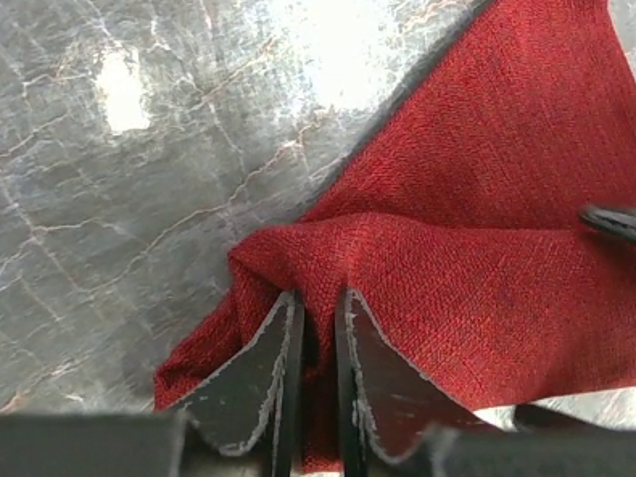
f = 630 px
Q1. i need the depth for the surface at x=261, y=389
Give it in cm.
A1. ~8.9 cm

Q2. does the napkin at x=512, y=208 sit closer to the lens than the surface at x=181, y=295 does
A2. No

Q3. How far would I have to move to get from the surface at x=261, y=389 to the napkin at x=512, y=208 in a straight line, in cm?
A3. ~13.7 cm

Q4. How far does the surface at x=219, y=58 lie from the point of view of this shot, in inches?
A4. ~5.6 in

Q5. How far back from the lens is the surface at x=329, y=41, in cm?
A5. ~15.6 cm

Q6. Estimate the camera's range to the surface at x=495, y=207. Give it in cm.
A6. ~19.9 cm

